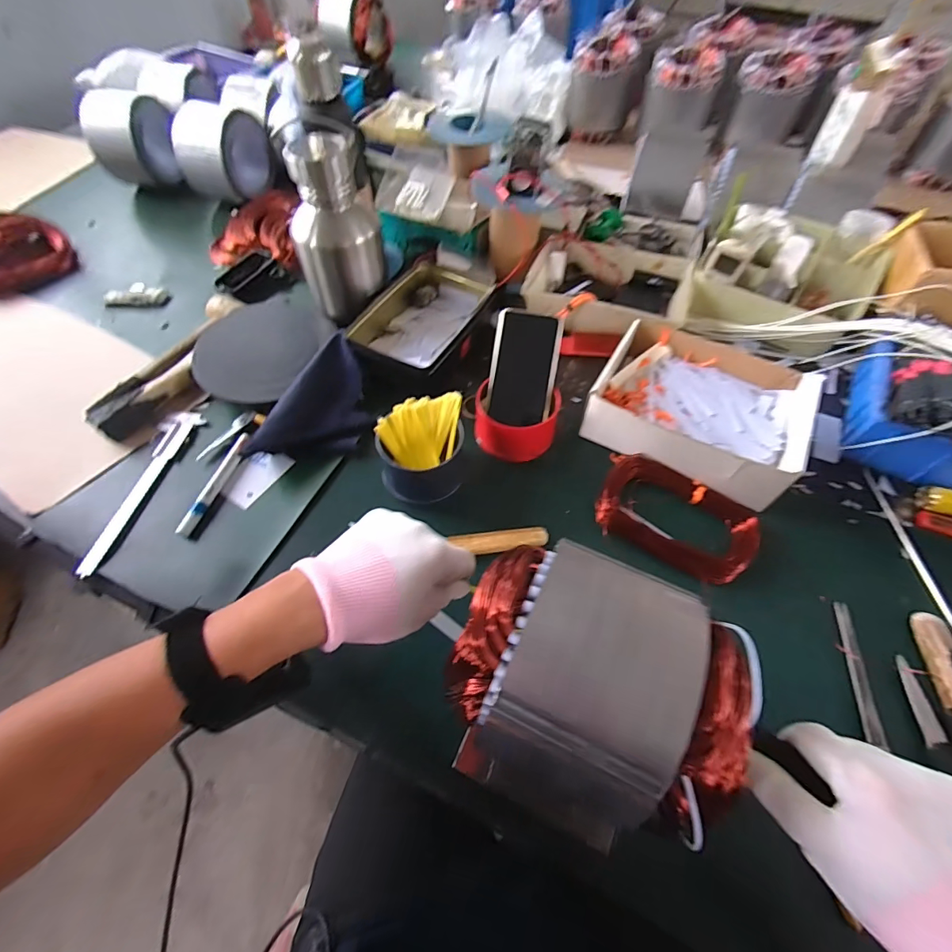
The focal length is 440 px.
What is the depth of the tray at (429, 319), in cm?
67.2
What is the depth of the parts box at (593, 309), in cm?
70.5
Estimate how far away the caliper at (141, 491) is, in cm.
52.1
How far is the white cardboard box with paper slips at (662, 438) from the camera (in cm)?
55.8
